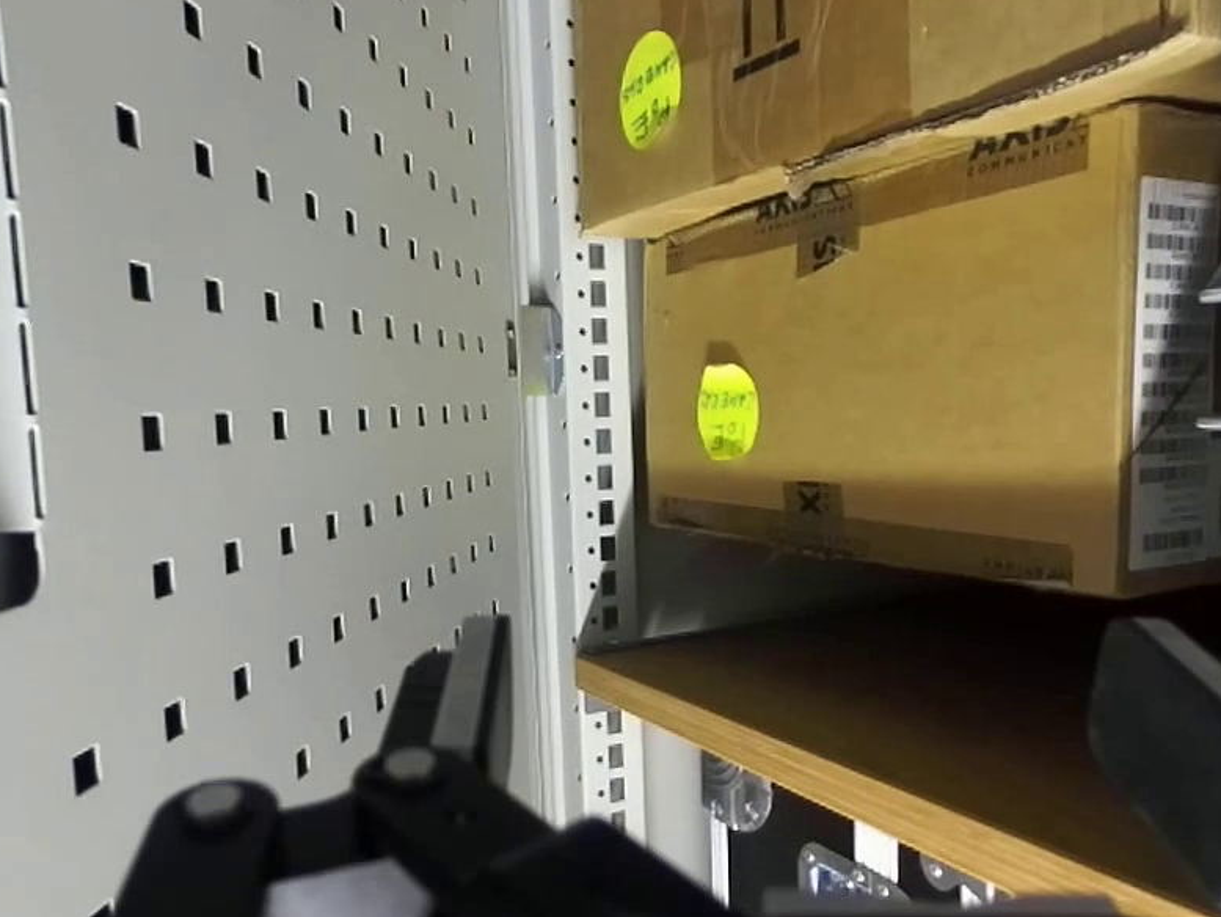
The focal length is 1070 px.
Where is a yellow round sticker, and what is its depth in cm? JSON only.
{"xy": [647, 101], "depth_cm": 61.4}
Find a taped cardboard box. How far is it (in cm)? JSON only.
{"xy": [780, 73], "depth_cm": 51.2}
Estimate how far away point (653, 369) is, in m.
0.717
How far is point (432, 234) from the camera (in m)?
0.522
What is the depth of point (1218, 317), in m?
0.434
